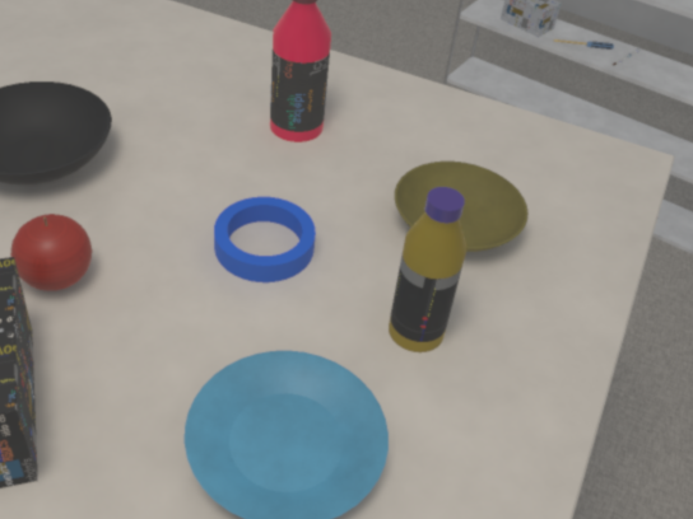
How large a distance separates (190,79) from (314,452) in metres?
0.572

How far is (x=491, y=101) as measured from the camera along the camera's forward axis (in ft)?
3.536

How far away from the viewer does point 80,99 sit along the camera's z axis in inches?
37.03

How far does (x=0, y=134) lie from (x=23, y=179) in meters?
0.129

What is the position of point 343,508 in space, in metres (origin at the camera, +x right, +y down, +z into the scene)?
(-0.003, 0.186, 0.629)

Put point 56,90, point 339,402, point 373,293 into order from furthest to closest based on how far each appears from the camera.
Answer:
point 56,90, point 373,293, point 339,402

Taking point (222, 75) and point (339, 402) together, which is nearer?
point (339, 402)

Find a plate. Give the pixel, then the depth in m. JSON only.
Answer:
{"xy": [285, 439], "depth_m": 0.681}

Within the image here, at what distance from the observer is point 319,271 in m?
0.827

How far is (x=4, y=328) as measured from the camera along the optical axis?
0.619 m

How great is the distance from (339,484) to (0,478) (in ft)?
0.848

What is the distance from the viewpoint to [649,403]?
5.893 ft

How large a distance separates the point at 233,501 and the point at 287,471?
54mm

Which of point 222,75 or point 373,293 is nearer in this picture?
point 373,293

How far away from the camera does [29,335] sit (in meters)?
0.713

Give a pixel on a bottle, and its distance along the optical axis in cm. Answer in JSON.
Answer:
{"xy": [300, 68], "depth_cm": 90.5}

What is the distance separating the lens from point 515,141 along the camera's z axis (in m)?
1.017

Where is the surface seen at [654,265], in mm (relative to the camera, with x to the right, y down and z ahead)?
(767, 13, 2108)

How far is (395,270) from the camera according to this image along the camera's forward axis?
838 mm
